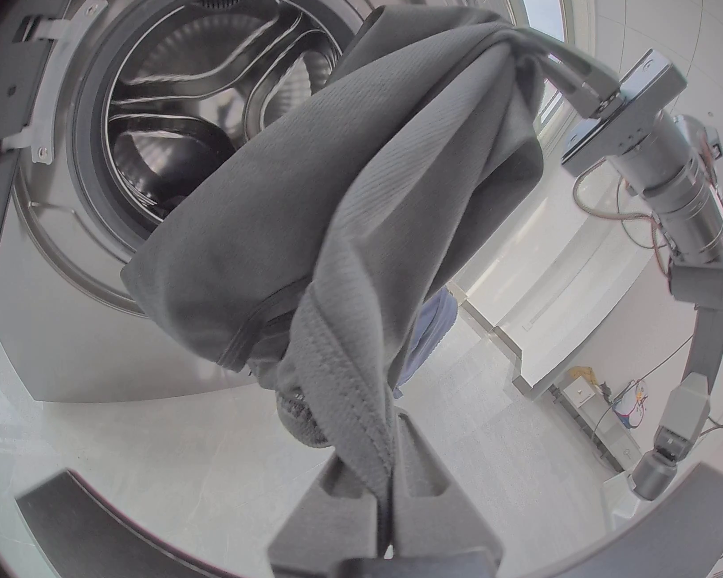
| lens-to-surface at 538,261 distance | 185 cm |
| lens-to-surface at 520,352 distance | 208 cm |
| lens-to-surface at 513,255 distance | 199 cm |
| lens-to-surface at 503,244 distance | 203 cm |
